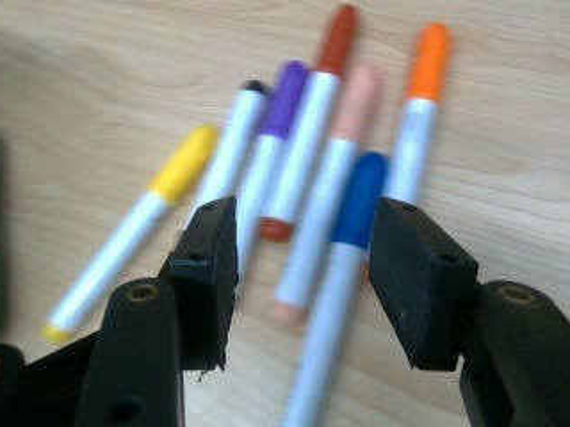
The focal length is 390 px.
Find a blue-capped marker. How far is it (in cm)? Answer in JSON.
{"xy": [350, 241], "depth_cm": 17.0}
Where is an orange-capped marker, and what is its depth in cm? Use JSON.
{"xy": [428, 72], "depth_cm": 18.5}
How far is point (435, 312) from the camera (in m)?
0.073
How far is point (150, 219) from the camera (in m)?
0.198
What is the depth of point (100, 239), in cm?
21.5
